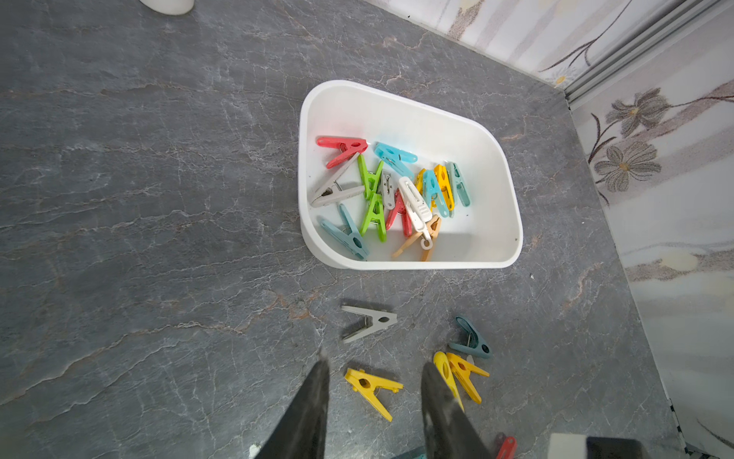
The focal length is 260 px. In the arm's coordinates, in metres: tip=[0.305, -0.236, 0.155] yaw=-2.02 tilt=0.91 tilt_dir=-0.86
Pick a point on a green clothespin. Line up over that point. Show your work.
Green clothespin: pixel (371, 179)
Where the gripper would land: (295, 345)
Offset right in the image: about 0.065 m
Offset up in the image: about 0.157 m
Image right, in the arm's axes = (cos(yaw), sin(yaw)) = (cos(-2.02), sin(-2.02)) = (-0.434, -0.901)
Image up, in the arm's axes = (-sin(yaw), cos(yaw)) = (0.901, -0.434)
Move = offset right * image right + offset up * image up = 0.065 * (-0.434, -0.901) + 0.157 * (0.901, -0.434) = (0.113, -0.127) m
Target = tip + move = (0.305, -0.236) + (0.113, -0.127) = (0.418, -0.363) m
Distance to move = sqrt(0.113^2 + (-0.127)^2) = 0.170 m
Lined up before moving (within 0.02 m)? 0.170 >= 0.02, so no
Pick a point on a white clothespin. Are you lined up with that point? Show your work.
White clothespin: pixel (383, 319)
Where the gripper would land: (295, 345)
Offset right in the image: about 0.080 m
Offset up in the image: about 0.020 m
Image right, in the arm's axes = (cos(yaw), sin(yaw)) = (cos(-2.02), sin(-2.02)) = (-0.434, -0.901)
Image up, in the arm's axes = (-sin(yaw), cos(yaw)) = (0.901, -0.434)
Move = offset right * image right + offset up * image up = 0.080 * (-0.434, -0.901) + 0.020 * (0.901, -0.434) = (-0.017, -0.081) m
Target = tip + move = (0.305, -0.236) + (-0.017, -0.081) = (0.288, -0.317) m
Distance to move = sqrt((-0.017)^2 + (-0.081)^2) = 0.083 m
Lined up (within 0.02 m)? 0.083 >= 0.02, so no
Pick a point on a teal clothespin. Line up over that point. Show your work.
Teal clothespin: pixel (478, 348)
Where the gripper would land: (295, 345)
Offset right in the image: about 0.190 m
Offset up in the image: about -0.009 m
Image right, in the arm's axes = (cos(yaw), sin(yaw)) = (cos(-2.02), sin(-2.02)) = (-0.434, -0.901)
Image up, in the arm's axes = (-sin(yaw), cos(yaw)) = (0.901, -0.434)
Move = offset right * image right + offset up * image up = 0.190 * (-0.434, -0.901) + (-0.009) * (0.901, -0.434) = (-0.091, -0.167) m
Target = tip + move = (0.305, -0.236) + (-0.091, -0.167) = (0.214, -0.403) m
Distance to move = sqrt((-0.091)^2 + (-0.167)^2) = 0.190 m
Lined up before moving (within 0.02 m)? 0.190 >= 0.02, so no
